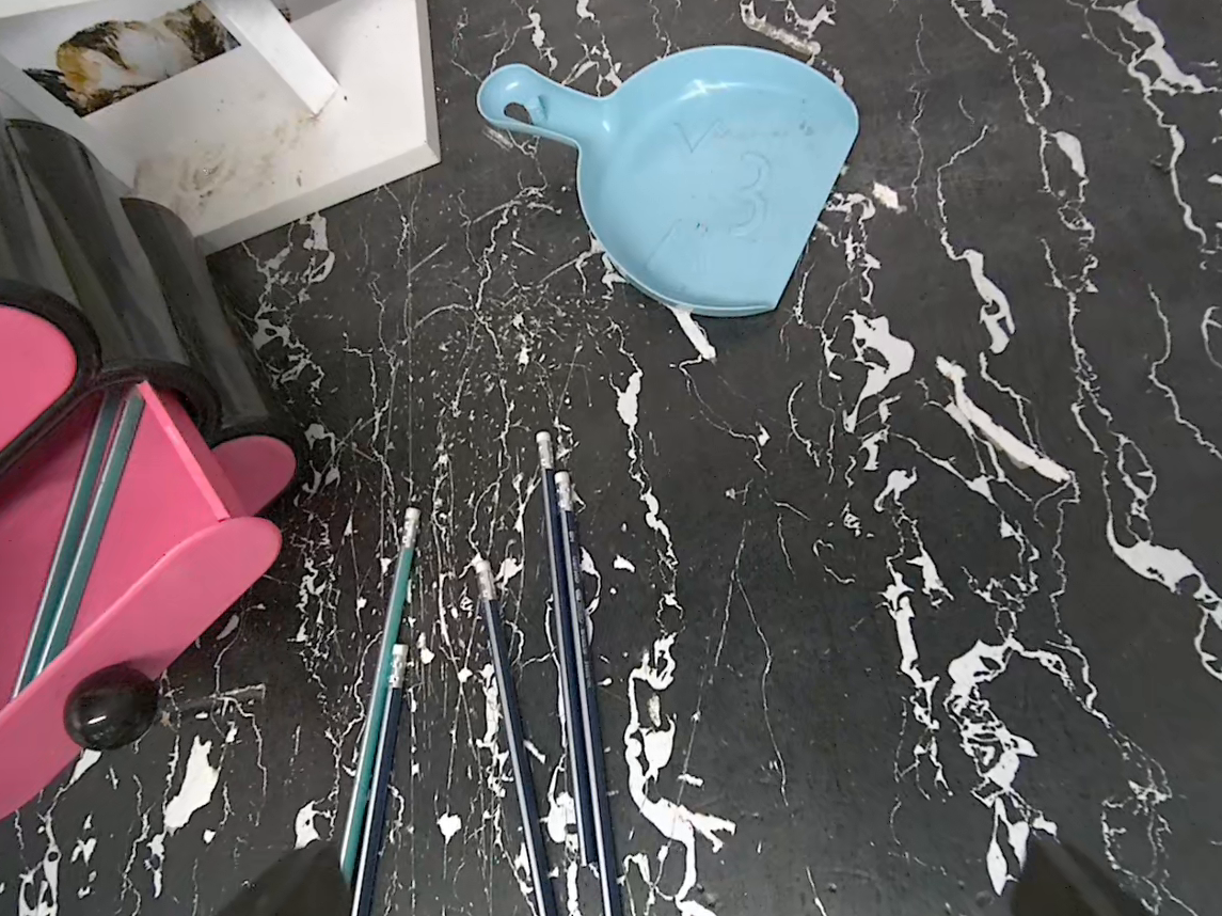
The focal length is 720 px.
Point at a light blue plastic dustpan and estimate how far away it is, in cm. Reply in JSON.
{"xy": [716, 146], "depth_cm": 39.3}
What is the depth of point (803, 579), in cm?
31.7
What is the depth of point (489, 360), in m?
0.395
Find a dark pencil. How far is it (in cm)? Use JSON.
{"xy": [489, 600], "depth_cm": 34.5}
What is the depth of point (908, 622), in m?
0.301
